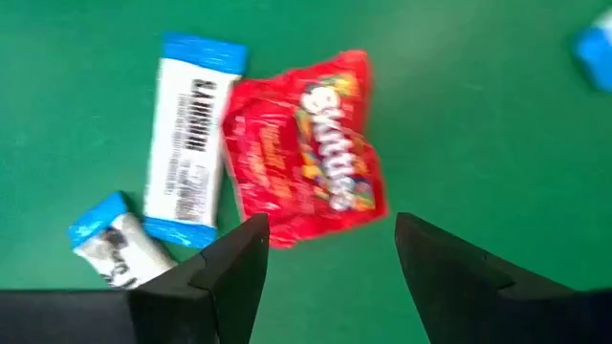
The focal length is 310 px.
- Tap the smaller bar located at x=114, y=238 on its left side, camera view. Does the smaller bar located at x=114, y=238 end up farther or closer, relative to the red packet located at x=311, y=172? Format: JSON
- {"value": "closer"}
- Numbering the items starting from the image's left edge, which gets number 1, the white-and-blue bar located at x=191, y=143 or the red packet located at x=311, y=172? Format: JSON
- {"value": "the white-and-blue bar"}
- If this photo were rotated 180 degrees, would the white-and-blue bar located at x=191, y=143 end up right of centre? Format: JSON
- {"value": "yes"}
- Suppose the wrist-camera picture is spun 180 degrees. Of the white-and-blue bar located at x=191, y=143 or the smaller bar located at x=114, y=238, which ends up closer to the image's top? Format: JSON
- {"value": "the smaller bar"}
